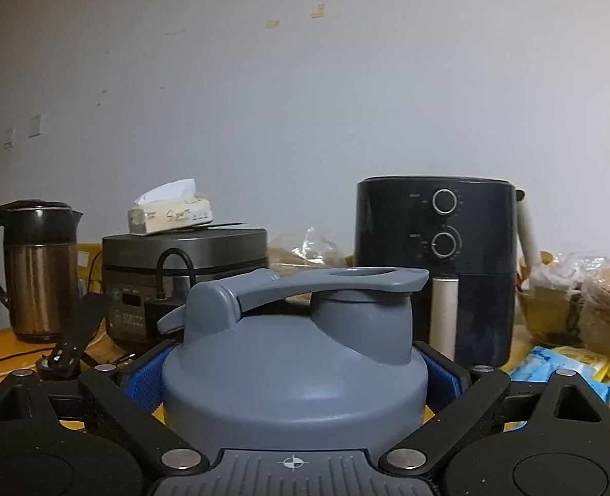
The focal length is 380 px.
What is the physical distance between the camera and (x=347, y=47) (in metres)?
0.92

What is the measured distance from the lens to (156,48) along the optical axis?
1066 mm

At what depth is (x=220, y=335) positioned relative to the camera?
10.5 centimetres

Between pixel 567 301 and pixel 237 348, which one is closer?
pixel 237 348

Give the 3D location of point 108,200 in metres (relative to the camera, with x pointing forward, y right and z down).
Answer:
(1.143, -0.652, -0.160)

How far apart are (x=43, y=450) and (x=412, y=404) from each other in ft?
0.29

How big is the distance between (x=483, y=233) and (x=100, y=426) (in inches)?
19.79

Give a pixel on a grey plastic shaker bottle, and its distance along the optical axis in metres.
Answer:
[291,384], 0.088 metres

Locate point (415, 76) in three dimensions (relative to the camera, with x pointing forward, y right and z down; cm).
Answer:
(88.7, 28.8, -44.3)

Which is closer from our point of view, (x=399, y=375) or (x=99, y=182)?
(x=399, y=375)

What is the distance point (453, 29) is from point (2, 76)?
1.98m

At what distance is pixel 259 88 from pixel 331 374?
1026 millimetres

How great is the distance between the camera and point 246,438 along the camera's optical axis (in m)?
0.08

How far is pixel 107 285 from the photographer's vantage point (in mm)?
535

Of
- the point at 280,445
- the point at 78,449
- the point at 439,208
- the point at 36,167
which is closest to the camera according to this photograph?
the point at 78,449

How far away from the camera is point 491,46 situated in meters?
0.83

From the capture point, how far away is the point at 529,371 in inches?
16.95

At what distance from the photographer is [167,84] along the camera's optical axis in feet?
3.48
